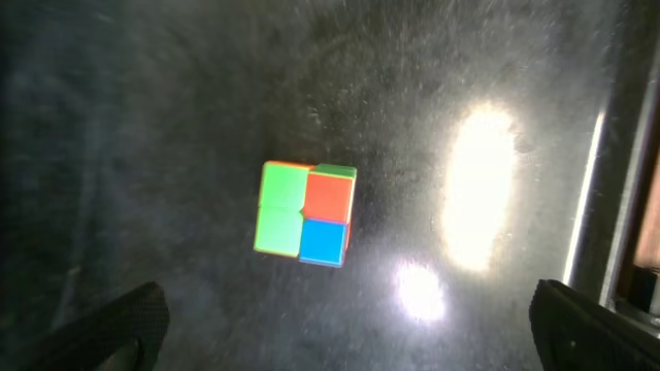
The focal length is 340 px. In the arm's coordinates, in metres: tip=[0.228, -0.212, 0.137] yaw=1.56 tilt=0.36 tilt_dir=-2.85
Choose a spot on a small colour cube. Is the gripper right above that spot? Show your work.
Small colour cube: pixel (307, 214)
Spot straight below the gripper: (349, 220)
Gap right in the picture ~ -0.024 m
Gap up in the picture ~ 0.002 m
Picture right, in the arm's axes = (cos(yaw), sin(yaw)) = (cos(1.56), sin(1.56)) = (0.011, 1.000)
Picture up, in the arm's axes = (-sin(yaw), cos(yaw)) = (-1.000, 0.011)
Move = gap right * picture right + gap up * picture up = -0.024 * (0.011, 1.000) + 0.002 * (-1.000, 0.011) = (-0.002, -0.024) m
New position = tip + move = (0.228, -0.212) + (-0.002, -0.024) = (0.226, -0.236) m
Length of the move = sqrt((-0.002)**2 + (-0.024)**2) = 0.024 m
Lined up (within 0.02 m)? 0.024 >= 0.02, so no
